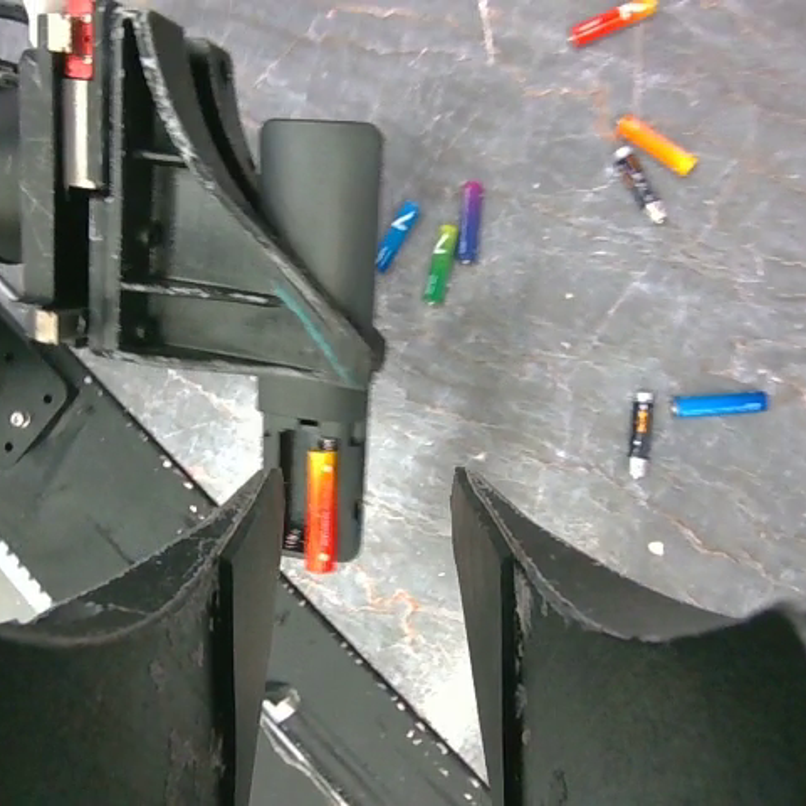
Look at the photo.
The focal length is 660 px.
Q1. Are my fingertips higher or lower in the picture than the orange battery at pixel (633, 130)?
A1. lower

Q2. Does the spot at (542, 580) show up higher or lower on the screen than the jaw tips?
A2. lower

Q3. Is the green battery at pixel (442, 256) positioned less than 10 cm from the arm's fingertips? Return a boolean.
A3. false

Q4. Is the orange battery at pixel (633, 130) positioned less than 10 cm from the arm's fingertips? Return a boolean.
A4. false

